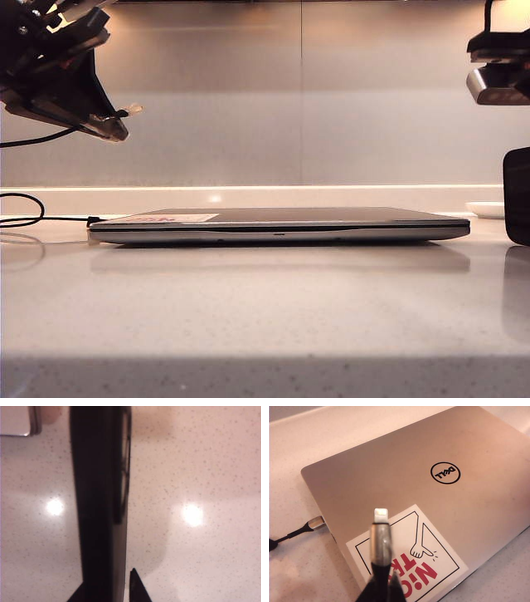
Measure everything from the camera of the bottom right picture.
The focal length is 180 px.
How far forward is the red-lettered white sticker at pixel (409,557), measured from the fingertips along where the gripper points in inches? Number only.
2.9
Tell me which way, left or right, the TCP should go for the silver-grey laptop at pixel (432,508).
right
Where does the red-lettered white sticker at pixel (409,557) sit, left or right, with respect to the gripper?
right
